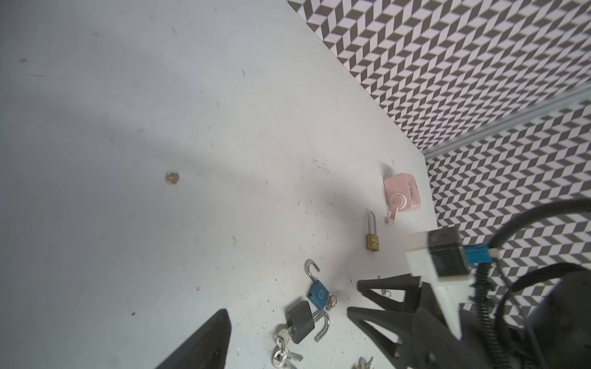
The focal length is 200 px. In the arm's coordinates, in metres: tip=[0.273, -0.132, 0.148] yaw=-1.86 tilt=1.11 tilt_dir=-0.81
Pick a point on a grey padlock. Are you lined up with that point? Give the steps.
Grey padlock: at (300, 320)
Spot straight below the gripper: (208, 313)
Offset right in the picture ≈ 0.097 m
Offset up in the picture ≈ -0.010 m
Picture right, in the arm's axes = (cos(yaw), sin(yaw)) = (cos(-1.86), sin(-1.86)) = (-0.285, -0.958)
Picture up, in the arm's axes = (-sin(yaw), cos(yaw)) = (0.958, -0.285)
Move = offset right · picture right + offset up · picture up = 0.097 · (-0.285, -0.958) + (-0.010) · (0.958, -0.285) = (-0.037, -0.090) m
Target = tip + move = (0.273, -0.132) + (-0.037, -0.090) = (0.236, -0.222) m
Distance to move = √((-0.037)² + (-0.090)²) = 0.097 m
Lined up (within 0.02 m)? 0.097 ≥ 0.02, so no
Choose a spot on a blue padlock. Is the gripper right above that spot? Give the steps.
Blue padlock: at (319, 292)
Spot straight below the gripper: (208, 313)
Offset right in the picture ≈ 0.128 m
Offset up in the picture ≈ 0.018 m
Picture right, in the arm's axes = (cos(yaw), sin(yaw)) = (cos(-1.86), sin(-1.86)) = (-0.285, -0.958)
Picture up, in the arm's axes = (-sin(yaw), cos(yaw)) = (0.958, -0.285)
Move = offset right · picture right + offset up · picture up = 0.128 · (-0.285, -0.958) + 0.018 · (0.958, -0.285) = (-0.019, -0.128) m
Target = tip + move = (0.273, -0.132) + (-0.019, -0.128) = (0.254, -0.260) m
Distance to move = √((-0.019)² + (-0.128)²) = 0.129 m
Lined up (within 0.02 m)? 0.129 ≥ 0.02, so no
